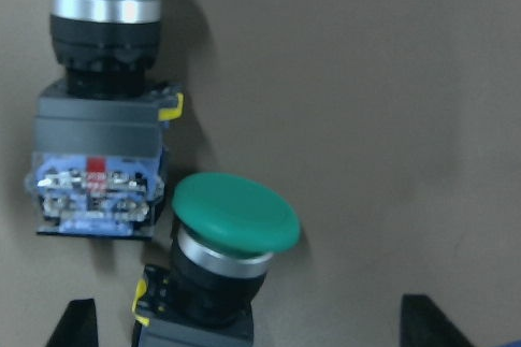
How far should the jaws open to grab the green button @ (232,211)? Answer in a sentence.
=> I'd say 3.8 centimetres.
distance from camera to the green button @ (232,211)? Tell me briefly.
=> About 14.0 centimetres.
